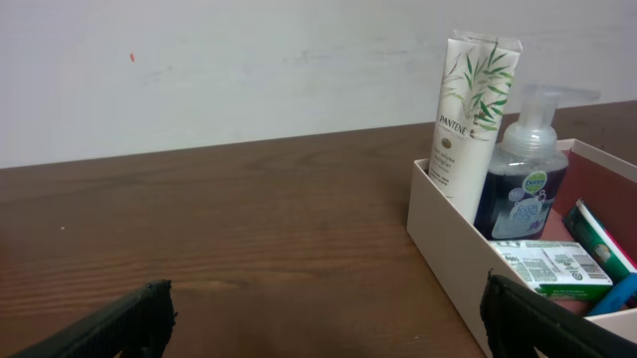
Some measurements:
Which is closest to the camera between the point at (243, 209) and the point at (282, 174)? Reply in plain English.

Out of the point at (243, 209) and the point at (282, 174), closest to the camera is the point at (243, 209).

the depth at the point at (287, 92)? Roughly is fine. Reply in plain English.

The estimated depth of the point at (287, 92) from the camera is 575 mm.

Which has the larger depth value, the point at (556, 28) or the point at (179, 219)? Reply in plain English.

Given the point at (556, 28) and the point at (179, 219), the farther one from the lens is the point at (556, 28).

Give me the depth of the point at (425, 300). Roughly is fine. Reply in plain English.

The point at (425, 300) is at a depth of 291 mm.

Camera distance of the point at (41, 66)? Roughly is fine. Reply in plain English.

The camera sees the point at (41, 66) at a depth of 501 mm.

how far the point at (179, 219) from the point at (287, 92)
Roughly is fine. Reply in plain English.

From the point at (179, 219) to the point at (287, 92) it is 287 mm.

